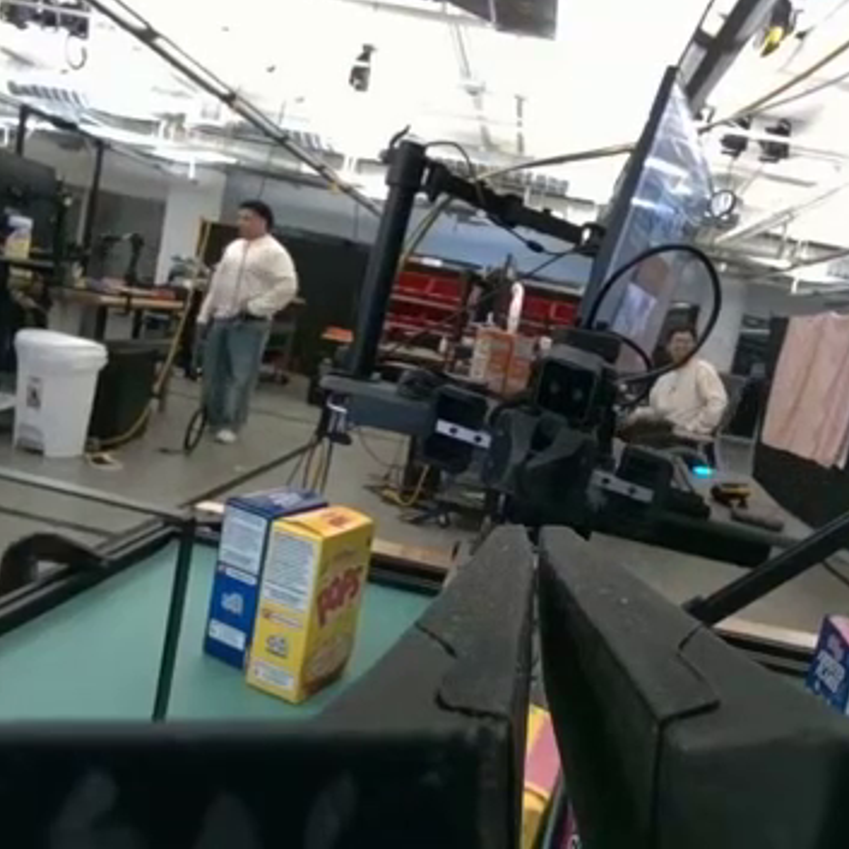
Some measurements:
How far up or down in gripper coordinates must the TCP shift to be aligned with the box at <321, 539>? The up/down offset of the box at <321, 539> from the tool axis, in gripper coordinates, is 195 millimetres down.
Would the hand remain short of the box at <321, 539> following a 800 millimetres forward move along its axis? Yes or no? No
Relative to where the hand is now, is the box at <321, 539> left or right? From the hand's current position, the box at <321, 539> is to the left.
